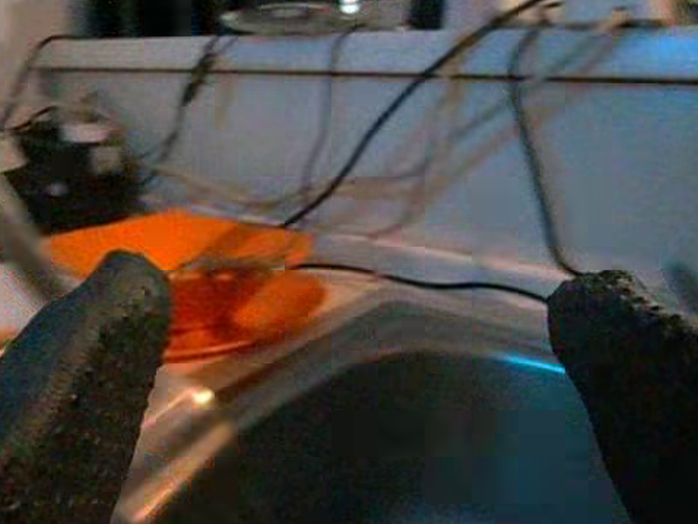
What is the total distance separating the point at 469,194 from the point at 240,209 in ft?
0.867

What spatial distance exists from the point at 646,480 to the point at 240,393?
29.9 cm

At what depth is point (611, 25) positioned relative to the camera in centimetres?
40.1

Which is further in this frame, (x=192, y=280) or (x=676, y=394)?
(x=192, y=280)

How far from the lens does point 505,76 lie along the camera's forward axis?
1.540 ft

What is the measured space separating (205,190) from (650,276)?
18.88 inches

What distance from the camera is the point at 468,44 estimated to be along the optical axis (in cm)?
45.7

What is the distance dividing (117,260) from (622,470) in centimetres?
8.0

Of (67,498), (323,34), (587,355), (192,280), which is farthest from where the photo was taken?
(323,34)

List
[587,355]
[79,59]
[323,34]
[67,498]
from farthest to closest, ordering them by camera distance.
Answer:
[79,59] > [323,34] > [587,355] > [67,498]

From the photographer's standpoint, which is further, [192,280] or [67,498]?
[192,280]

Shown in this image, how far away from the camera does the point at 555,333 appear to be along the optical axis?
103 mm

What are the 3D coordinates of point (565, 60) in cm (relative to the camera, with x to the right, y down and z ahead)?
(16.3, -15.2, 43.6)

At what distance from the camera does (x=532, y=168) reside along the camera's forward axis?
47.8 centimetres

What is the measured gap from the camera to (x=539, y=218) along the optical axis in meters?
0.487

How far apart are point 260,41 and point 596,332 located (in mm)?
572

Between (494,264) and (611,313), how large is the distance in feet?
1.447

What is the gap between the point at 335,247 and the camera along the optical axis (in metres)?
0.602

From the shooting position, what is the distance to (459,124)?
0.505 m

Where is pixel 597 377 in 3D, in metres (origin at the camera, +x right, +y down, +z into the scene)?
(0.037, 0.017, 0.089)

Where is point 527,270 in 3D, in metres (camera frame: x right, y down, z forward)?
(0.152, 0.007, 0.500)

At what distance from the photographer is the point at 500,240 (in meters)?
0.514

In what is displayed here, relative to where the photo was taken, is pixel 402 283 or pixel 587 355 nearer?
pixel 587 355
